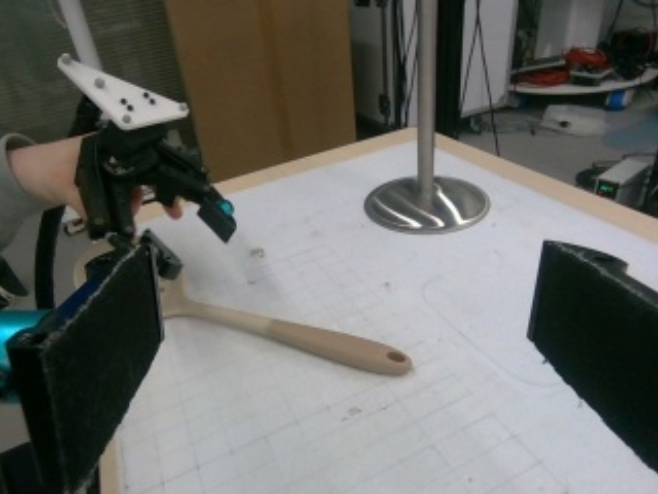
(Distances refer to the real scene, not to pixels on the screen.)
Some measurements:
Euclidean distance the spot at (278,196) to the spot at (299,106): 161.5 centimeters
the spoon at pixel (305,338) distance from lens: 36.2 centimeters
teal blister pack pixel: not in view
